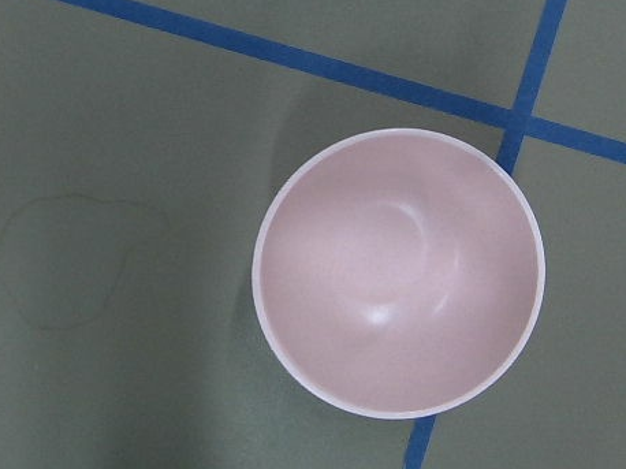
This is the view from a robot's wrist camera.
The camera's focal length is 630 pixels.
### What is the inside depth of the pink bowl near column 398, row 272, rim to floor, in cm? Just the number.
5

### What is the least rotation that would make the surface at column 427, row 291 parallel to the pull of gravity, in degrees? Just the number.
67

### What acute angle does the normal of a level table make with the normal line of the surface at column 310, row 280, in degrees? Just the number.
40

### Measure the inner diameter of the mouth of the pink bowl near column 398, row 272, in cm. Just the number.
12

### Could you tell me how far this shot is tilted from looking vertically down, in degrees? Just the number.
10

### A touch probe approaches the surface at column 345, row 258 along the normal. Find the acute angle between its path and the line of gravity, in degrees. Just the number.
11

